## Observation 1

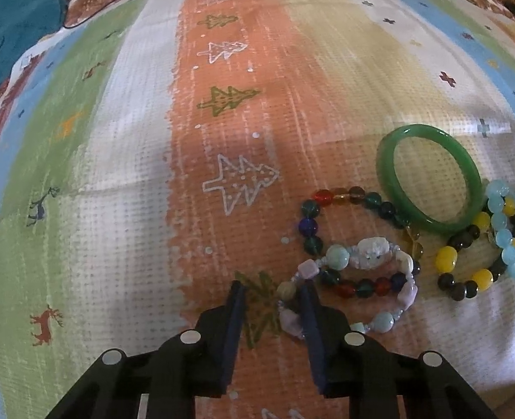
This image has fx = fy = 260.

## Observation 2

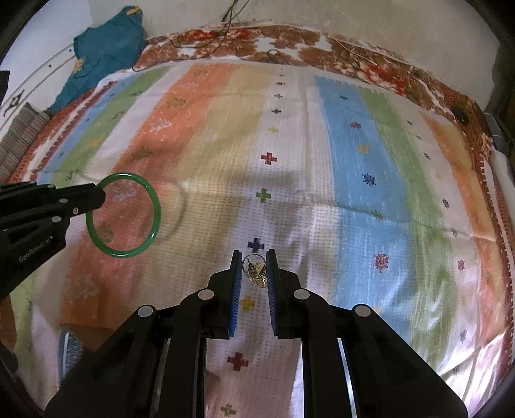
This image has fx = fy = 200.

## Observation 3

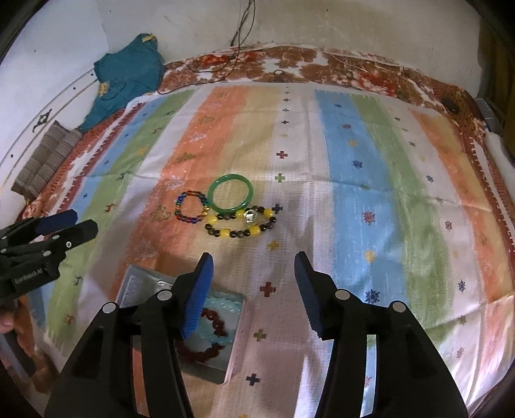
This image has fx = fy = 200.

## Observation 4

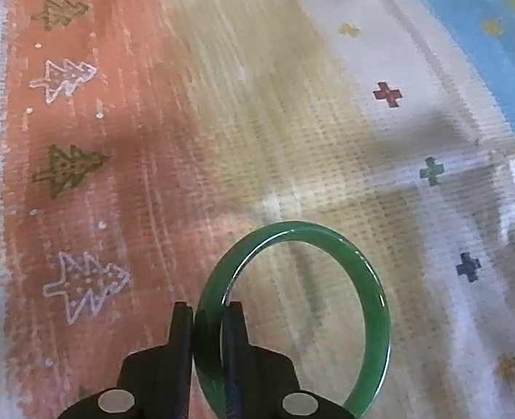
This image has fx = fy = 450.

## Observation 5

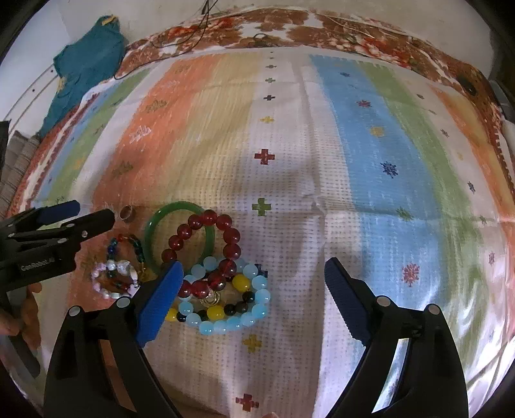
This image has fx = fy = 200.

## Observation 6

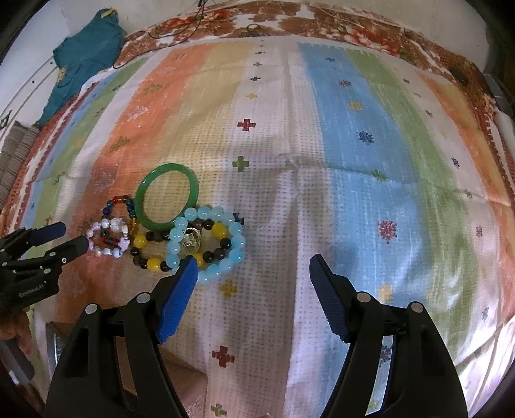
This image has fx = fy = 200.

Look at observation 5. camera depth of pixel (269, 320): 0.13 m
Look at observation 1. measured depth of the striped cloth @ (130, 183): 0.14 m
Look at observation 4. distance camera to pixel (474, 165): 0.25 m
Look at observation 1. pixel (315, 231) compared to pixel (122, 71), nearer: pixel (315, 231)
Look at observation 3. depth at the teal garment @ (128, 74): 0.61 m
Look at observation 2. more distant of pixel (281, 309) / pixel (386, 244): pixel (386, 244)
